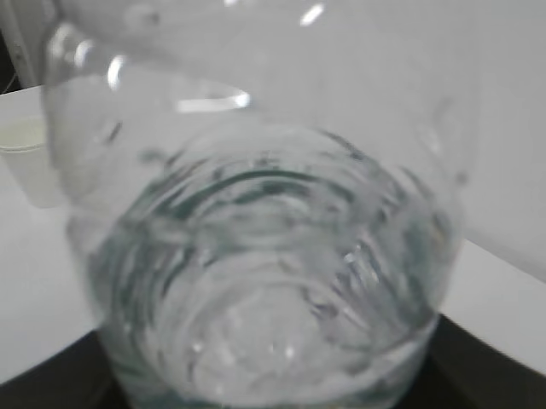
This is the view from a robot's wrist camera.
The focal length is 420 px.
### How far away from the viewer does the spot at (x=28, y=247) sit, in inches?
17.6 inches

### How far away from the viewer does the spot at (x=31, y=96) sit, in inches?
29.8 inches

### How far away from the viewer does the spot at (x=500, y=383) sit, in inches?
2.5 inches

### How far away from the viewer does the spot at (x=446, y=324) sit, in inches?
3.3 inches

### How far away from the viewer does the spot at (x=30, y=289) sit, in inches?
15.8 inches

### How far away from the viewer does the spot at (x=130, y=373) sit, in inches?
2.9 inches

